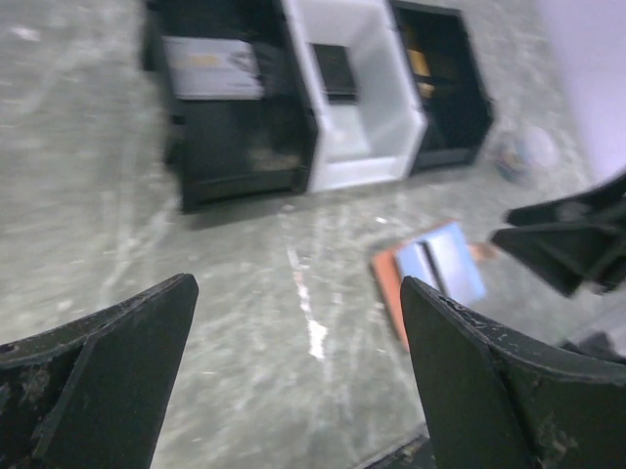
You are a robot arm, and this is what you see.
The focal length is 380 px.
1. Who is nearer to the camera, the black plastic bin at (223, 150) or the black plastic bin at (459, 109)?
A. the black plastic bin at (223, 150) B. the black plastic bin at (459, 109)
A
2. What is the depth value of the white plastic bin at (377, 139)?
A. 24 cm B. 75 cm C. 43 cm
C
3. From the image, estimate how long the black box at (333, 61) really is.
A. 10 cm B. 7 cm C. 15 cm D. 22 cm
B
